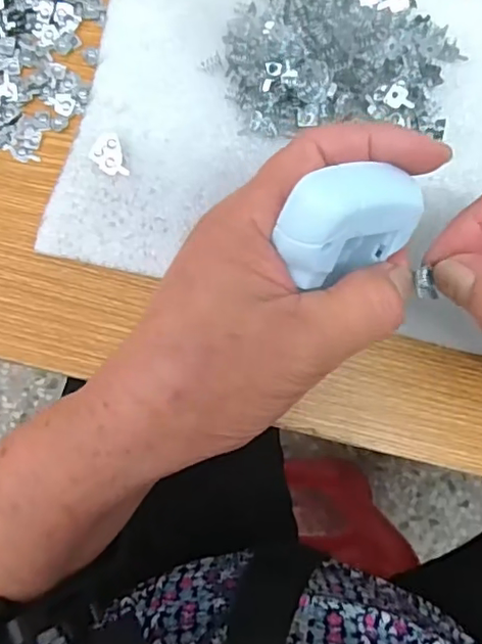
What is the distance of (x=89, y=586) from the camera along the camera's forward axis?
0.24m

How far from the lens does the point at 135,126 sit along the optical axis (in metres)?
0.29

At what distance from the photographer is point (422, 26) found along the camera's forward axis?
0.29 m

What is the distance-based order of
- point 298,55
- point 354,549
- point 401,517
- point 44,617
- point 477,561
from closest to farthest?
point 44,617 → point 298,55 → point 477,561 → point 354,549 → point 401,517

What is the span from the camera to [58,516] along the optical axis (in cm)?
19.9

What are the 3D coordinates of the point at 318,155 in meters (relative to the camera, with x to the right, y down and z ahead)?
(0.026, -0.057, 0.199)

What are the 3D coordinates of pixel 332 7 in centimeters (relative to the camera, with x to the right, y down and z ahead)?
(4.5, -15.6, 28.1)

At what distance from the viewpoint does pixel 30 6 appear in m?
0.29

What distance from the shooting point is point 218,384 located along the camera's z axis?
183mm

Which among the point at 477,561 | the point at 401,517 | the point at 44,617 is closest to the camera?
the point at 44,617

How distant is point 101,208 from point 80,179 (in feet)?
0.06

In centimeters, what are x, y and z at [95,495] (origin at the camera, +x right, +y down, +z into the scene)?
(-4.9, 5.7, 19.9)

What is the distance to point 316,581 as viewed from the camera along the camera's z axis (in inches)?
14.34

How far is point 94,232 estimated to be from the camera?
0.925 ft

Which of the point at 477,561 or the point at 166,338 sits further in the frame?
the point at 477,561

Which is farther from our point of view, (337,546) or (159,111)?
(337,546)

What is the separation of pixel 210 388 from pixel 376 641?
224mm

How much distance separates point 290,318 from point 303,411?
11.0 cm

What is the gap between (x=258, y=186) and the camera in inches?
7.86

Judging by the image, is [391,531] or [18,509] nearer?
[18,509]

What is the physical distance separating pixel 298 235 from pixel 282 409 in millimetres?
57

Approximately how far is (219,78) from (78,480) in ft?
0.68

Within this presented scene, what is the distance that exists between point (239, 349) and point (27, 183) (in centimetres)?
17.6
